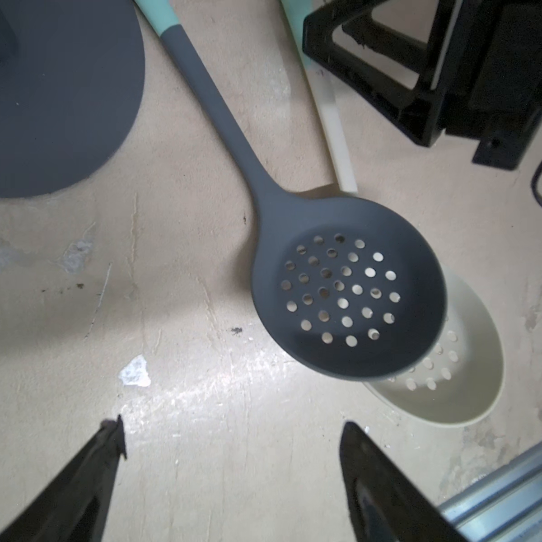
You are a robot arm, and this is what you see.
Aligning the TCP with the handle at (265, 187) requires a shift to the right.
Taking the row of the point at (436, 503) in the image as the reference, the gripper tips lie above it.
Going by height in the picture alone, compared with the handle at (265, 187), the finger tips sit lower.
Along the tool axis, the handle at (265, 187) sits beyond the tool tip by 12.0 cm.
